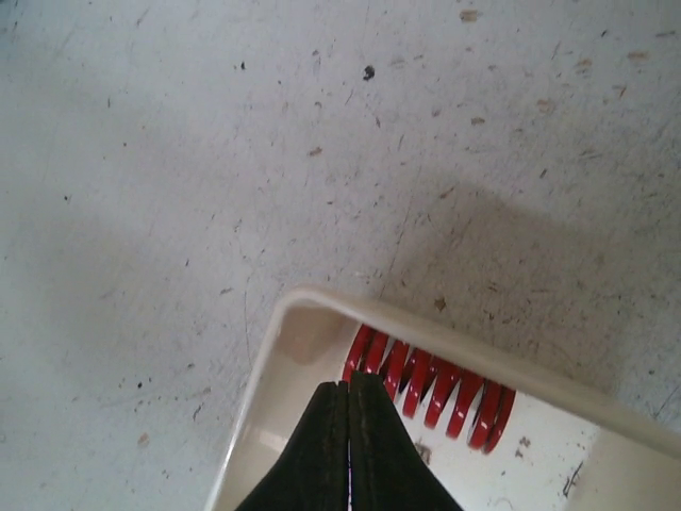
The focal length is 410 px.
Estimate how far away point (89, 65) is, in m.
0.199
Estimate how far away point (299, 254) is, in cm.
17.0
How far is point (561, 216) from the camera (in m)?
0.146
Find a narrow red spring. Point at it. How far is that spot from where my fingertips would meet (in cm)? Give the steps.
Where the fingertips would meet: at (341, 396), depth ≈ 9.6 cm
Narrow red spring: at (408, 369), depth ≈ 13.6 cm
Ahead = object depth - fingertip depth = 13.6 - 9.6 = 4.0 cm
Right of the fingertips ≈ 2.2 cm
Down from the fingertips ≈ 0.5 cm
Straight-line distance = √(ahead² + right² + down²) = √(4.0² + 2.2² + 0.5²) = 4.6 cm
